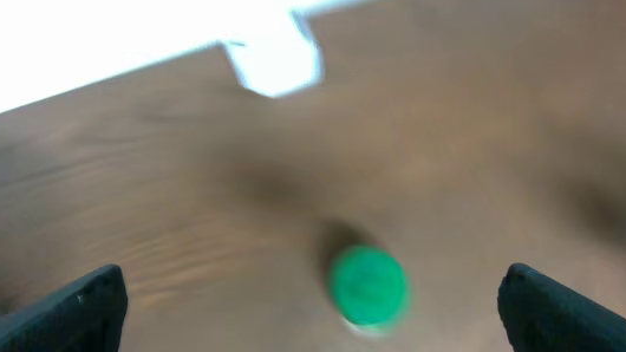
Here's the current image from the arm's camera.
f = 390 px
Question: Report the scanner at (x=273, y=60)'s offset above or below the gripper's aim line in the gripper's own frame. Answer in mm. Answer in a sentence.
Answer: The gripper's vertical error to the scanner at (x=273, y=60), expressed in its own frame, is 44 millimeters down.

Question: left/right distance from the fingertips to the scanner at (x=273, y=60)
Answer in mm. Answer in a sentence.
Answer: The side-to-side move that centers the gripper on the scanner at (x=273, y=60) is 52 millimeters left.

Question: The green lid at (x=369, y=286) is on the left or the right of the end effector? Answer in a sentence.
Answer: To line up with the green lid at (x=369, y=286), the gripper must shift right.

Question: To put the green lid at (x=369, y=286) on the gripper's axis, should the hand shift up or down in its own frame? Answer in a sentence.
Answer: In gripper coordinates, the vertical direction toward the green lid at (x=369, y=286) is down.

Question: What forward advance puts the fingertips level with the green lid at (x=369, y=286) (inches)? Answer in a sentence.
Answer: Along where the gripper points, the separation between its tips and the green lid at (x=369, y=286) is 8.2 inches.

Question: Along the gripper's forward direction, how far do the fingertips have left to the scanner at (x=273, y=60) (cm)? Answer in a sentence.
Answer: The forward distance from the fingertips along the tool axis to the scanner at (x=273, y=60) is 42.9 centimeters.

